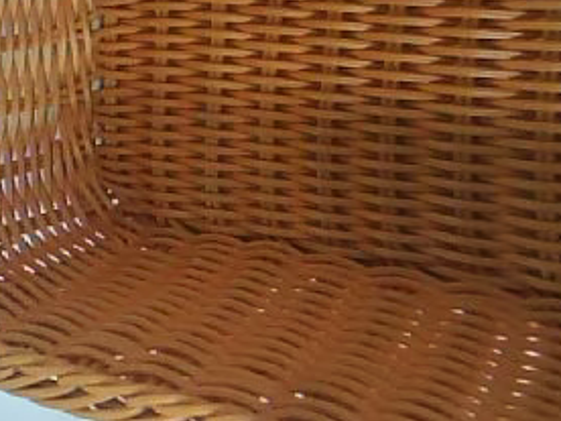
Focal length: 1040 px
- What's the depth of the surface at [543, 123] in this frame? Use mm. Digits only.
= 277
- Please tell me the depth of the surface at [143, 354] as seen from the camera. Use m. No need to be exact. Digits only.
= 0.29
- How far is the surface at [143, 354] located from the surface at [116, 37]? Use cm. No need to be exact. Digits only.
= 12
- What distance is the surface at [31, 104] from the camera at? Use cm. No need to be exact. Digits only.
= 35
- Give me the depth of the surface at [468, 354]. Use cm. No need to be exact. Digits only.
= 27
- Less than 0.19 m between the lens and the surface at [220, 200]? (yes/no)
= No.
